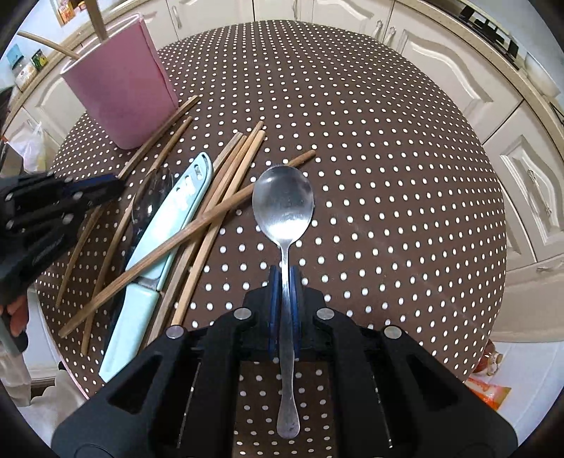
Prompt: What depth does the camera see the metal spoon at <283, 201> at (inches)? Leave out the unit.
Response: 5.2

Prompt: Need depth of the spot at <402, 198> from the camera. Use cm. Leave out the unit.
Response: 14.0

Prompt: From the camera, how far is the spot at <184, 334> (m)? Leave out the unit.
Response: 0.060

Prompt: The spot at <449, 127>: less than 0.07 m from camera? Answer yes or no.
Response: no

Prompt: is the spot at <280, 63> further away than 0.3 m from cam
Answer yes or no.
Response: no

